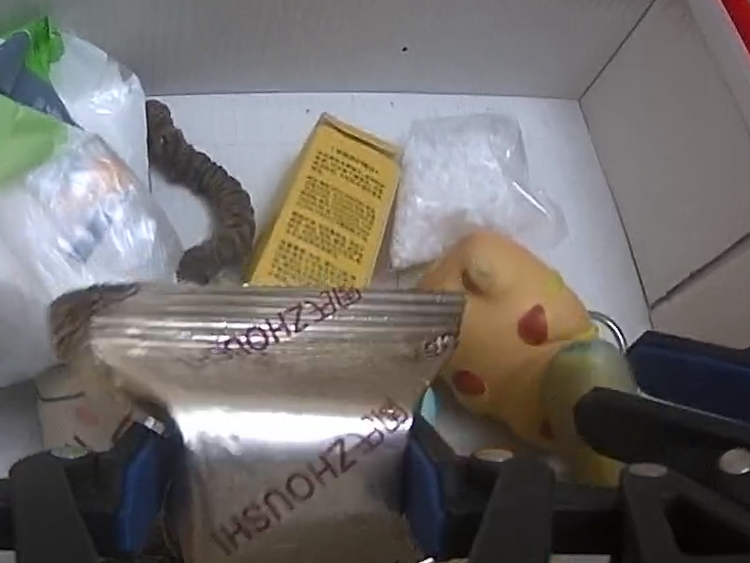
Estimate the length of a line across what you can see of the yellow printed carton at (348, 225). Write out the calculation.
Physical size: about 3.2 cm
Opposite edges: (282, 196), (384, 241)
Apparent size = sqrt((384 - 282)^2 + (241 - 196)^2) = 111 px
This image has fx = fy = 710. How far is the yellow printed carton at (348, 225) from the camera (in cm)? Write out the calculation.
Depth = focal length * physical size / apparent size = 710 * 3.2 / 111 = 20.5 cm
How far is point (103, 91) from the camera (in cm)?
21.2
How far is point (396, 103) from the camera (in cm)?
26.6
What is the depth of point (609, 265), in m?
0.25
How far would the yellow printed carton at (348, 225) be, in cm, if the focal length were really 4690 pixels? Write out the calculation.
Depth = focal length * physical size / apparent size = 4690 * 3.2 / 111 = 135.2 cm
